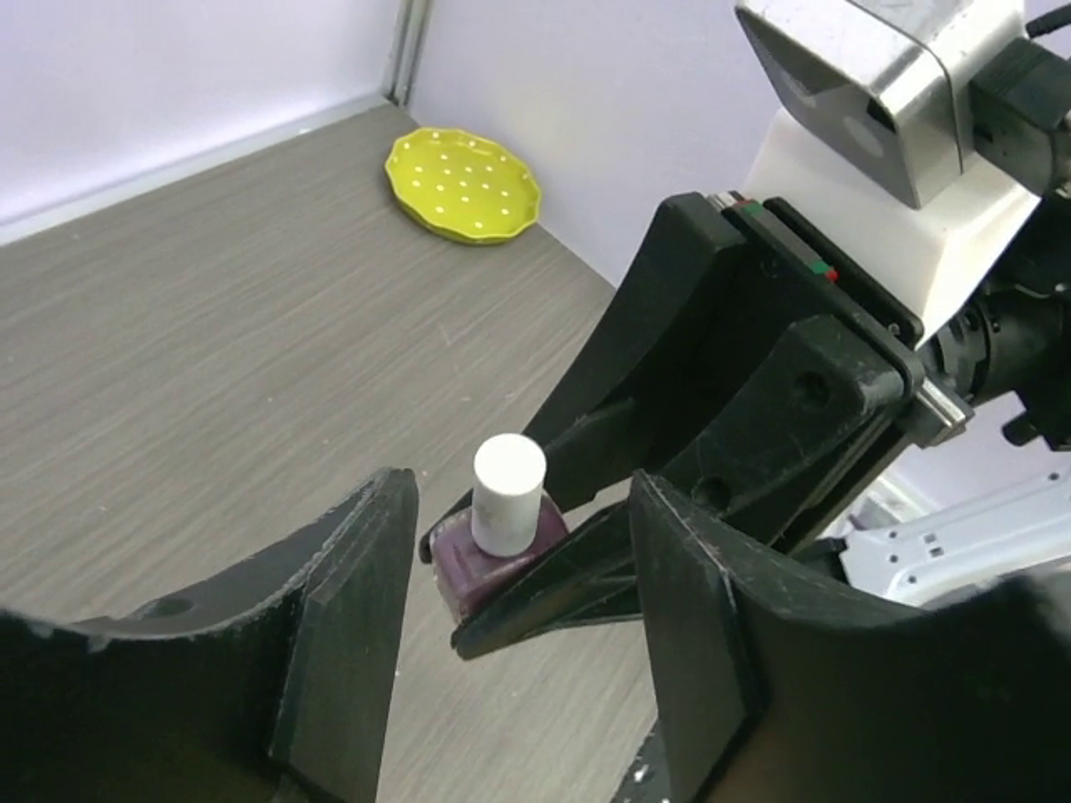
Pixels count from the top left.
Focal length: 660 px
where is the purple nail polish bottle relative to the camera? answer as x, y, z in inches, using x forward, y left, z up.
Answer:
(5.9, 0.2, -1.1)
